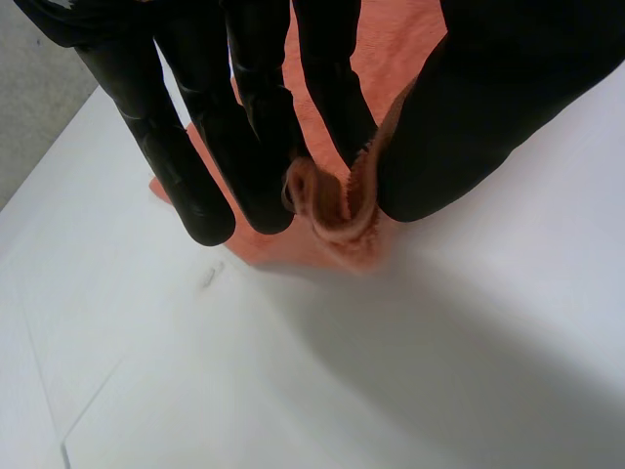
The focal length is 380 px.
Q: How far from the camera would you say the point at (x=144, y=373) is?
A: The point at (x=144, y=373) sits about 282 millimetres away.
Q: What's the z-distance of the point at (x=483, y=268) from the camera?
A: 205 millimetres from the camera.
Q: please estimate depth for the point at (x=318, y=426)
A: Looks like 212 millimetres.
